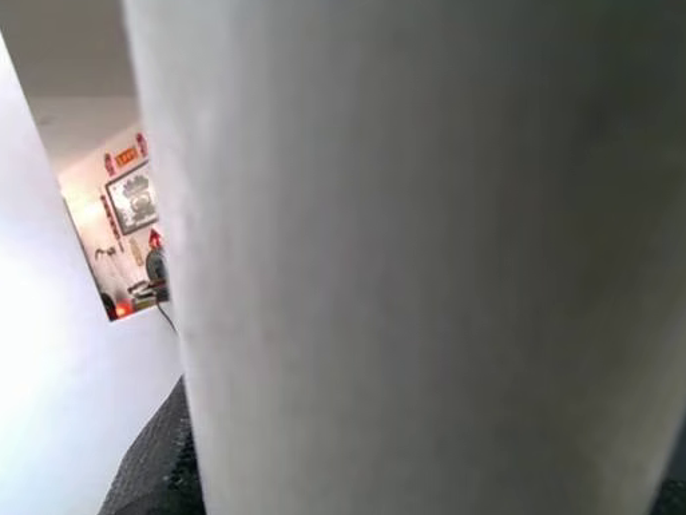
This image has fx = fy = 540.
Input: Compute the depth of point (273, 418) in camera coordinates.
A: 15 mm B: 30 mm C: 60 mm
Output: C
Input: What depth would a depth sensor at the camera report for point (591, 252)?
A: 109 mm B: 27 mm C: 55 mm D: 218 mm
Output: C
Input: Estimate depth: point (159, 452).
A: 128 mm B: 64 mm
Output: B
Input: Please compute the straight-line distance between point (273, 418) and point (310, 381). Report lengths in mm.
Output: 6 mm
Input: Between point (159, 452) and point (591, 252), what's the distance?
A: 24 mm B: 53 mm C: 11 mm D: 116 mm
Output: B
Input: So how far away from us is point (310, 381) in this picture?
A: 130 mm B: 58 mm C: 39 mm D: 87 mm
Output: B
